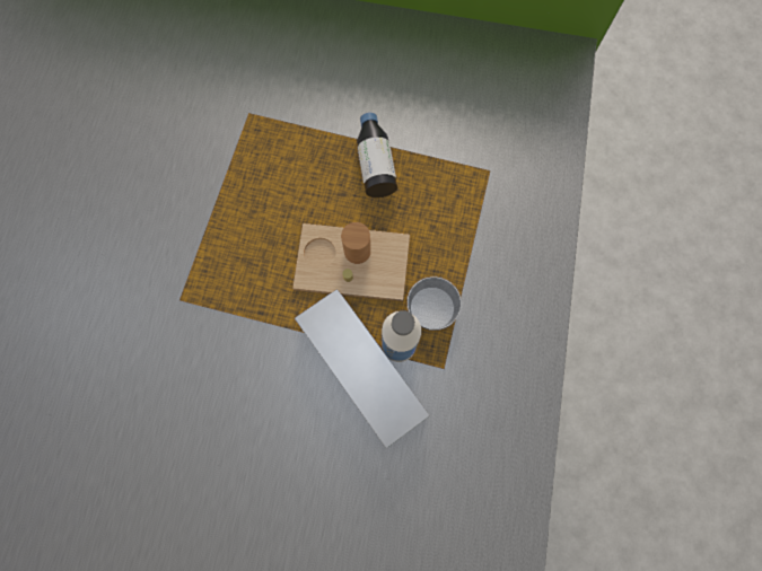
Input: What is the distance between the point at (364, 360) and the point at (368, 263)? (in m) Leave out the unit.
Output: 0.171
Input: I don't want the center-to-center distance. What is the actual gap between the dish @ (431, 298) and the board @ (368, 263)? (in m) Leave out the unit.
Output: 0.010
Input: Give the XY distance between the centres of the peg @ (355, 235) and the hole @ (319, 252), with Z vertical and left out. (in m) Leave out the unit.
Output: 0.061
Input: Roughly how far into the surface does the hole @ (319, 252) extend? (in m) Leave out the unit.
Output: 0.008
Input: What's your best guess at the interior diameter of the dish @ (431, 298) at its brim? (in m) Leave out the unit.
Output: 0.081
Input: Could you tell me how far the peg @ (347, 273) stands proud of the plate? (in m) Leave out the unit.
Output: 0.021
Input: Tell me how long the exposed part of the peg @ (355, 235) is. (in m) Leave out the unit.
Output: 0.066
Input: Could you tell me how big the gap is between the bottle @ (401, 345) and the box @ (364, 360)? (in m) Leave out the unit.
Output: 0.005
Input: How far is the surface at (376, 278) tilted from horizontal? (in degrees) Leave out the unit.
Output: 0
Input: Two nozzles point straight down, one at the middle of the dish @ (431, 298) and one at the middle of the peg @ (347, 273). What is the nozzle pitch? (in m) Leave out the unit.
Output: 0.142
